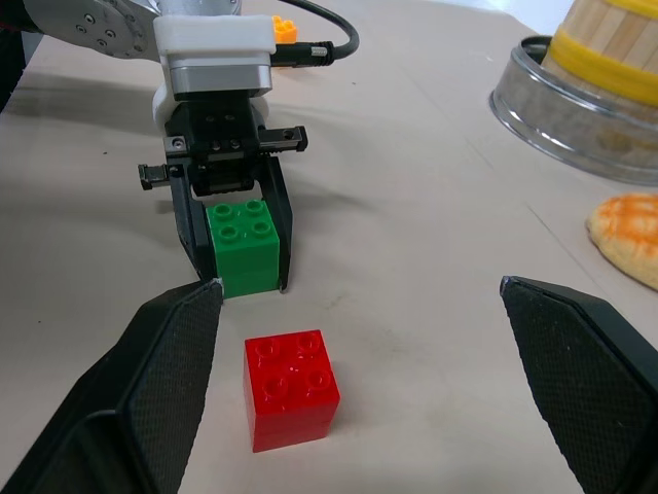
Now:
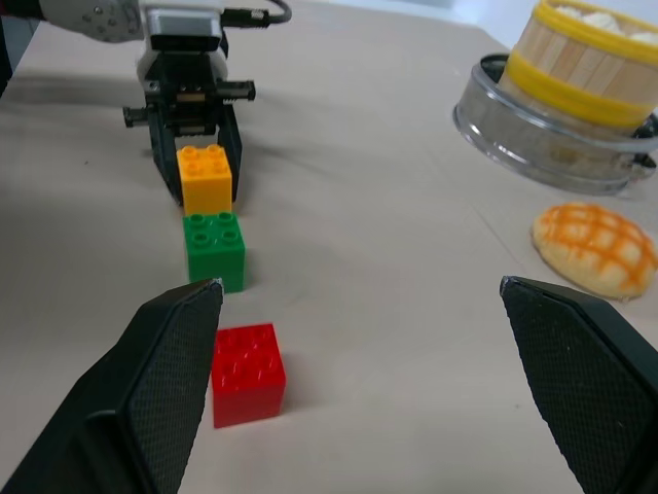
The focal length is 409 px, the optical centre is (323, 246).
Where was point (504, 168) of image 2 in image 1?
[548, 157]
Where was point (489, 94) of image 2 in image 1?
[534, 77]
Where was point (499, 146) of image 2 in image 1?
[542, 133]
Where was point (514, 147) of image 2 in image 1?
[560, 134]
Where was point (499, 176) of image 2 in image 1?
[545, 166]
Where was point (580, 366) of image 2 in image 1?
on the gripper
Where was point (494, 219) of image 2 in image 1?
[545, 212]
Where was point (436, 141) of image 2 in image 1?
[475, 129]
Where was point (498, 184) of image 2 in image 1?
[545, 175]
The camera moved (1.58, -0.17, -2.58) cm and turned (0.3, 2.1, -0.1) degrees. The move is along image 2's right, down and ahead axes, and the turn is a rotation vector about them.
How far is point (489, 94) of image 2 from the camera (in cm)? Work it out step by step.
Match in image 1: (534, 77)
Lens distortion: small
Corrected for the turn = (534, 77) rotated by (-0.3, -2.1, 0.1) degrees = (515, 83)
Shift in x = 515 - 489 = 26 px
Pixels from centre = 515 - 323 = 192 px
Depth = (focal length * move right - pixels from centre * move ahead) / shift = (409 * 1.58 - 192 * (-2.58)) / 26 = (646.22 - (-495.36)) / 26 = 1141.58 / 26 = 43.9 cm
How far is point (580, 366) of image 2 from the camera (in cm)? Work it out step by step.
Match in image 1: it moves with the camera, so can't triangulate
Depth by eye ≈ 7.1 cm
